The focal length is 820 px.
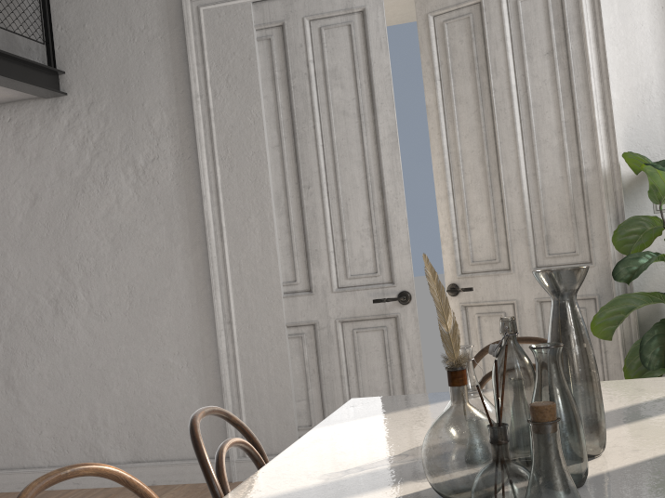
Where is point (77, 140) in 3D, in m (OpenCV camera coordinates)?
(-1.59, -0.68, 5.21)

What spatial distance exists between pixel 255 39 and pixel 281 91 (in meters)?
0.35

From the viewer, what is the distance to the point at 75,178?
5211 millimetres

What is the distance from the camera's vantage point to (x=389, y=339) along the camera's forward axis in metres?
4.73

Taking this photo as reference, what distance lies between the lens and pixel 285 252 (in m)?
4.89

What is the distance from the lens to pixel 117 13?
5.13 m

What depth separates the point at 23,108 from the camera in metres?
5.30

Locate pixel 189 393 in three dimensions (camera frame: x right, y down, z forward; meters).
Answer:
(-0.86, 0.87, 5.02)

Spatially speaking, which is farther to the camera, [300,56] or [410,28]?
[410,28]

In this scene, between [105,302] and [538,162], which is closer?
[538,162]

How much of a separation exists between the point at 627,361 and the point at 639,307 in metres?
0.32

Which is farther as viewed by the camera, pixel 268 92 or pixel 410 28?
pixel 410 28

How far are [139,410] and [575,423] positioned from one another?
406 cm

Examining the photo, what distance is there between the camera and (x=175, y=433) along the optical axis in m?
5.05

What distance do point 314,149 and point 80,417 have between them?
224cm

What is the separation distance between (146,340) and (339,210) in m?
1.45

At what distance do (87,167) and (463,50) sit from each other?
242cm

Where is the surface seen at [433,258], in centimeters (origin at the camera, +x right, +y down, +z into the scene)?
(573, 55, 4636)

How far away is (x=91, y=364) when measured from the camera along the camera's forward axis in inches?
205

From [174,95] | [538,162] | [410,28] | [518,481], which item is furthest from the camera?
[410,28]

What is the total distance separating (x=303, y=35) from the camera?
4826 millimetres

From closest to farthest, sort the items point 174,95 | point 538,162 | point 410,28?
1. point 538,162
2. point 174,95
3. point 410,28

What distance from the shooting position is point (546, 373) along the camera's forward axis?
1460 millimetres
